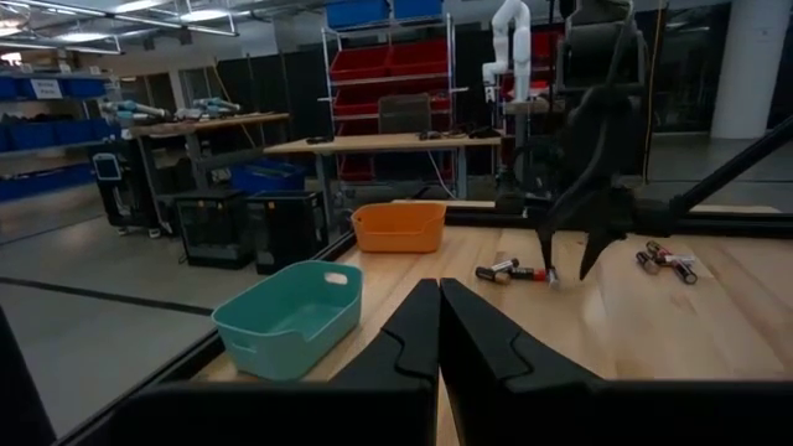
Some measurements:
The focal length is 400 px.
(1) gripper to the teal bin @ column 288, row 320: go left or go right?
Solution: left
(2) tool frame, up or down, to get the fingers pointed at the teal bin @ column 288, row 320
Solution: down
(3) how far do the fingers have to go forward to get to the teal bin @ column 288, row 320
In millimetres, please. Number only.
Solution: 310
